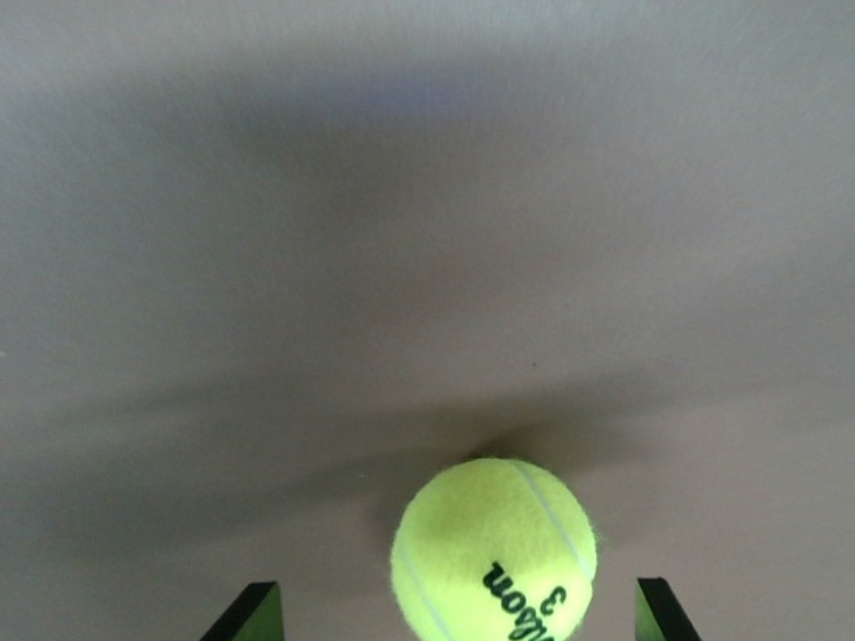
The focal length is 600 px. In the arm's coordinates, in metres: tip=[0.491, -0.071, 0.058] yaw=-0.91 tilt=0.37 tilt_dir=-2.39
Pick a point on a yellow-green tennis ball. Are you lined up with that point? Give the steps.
Yellow-green tennis ball: pixel (493, 548)
Spot straight below the gripper: (460, 549)
Offset right in the picture ≈ 0.010 m
Offset up in the picture ≈ 0.000 m
Picture right, in the arm's axes = (cos(yaw), sin(yaw)) = (cos(-0.91), sin(-0.91)) = (0.614, -0.790)
Picture up, in the arm's axes = (-sin(yaw), cos(yaw)) = (0.790, 0.614)
Move = offset right × picture right + offset up × picture up = 0.010 × (0.614, -0.790) + 0.000 × (0.790, 0.614) = (0.006, -0.008) m
Target = tip + move = (0.491, -0.071) + (0.006, -0.008) = (0.497, -0.079) m
Length of the move = √(0.006² + (-0.008)²) = 0.010 m
Lined up (within 0.02 m)? 0.010 < 0.02, so yes
